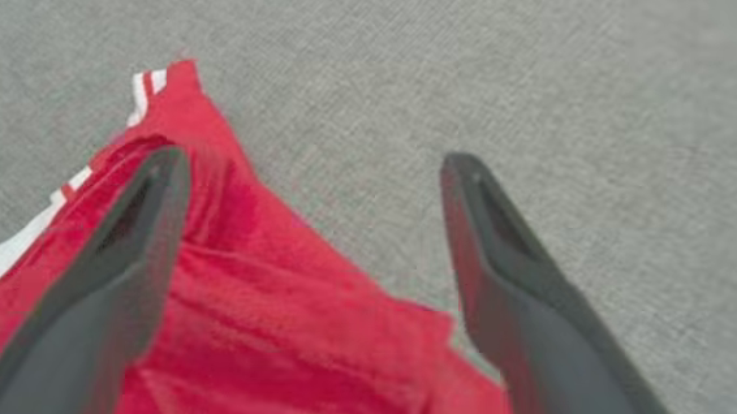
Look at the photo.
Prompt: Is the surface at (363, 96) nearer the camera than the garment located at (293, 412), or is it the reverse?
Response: The garment located at (293, 412).

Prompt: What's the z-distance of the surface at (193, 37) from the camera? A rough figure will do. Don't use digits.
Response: Twenty-five centimetres.

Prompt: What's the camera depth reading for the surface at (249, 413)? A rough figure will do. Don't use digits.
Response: Sixteen centimetres.

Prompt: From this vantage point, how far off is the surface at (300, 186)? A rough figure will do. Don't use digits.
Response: Twenty-two centimetres.

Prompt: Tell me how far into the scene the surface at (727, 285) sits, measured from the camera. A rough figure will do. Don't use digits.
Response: Twenty-one centimetres.

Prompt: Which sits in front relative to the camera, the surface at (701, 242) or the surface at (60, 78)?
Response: The surface at (701, 242).

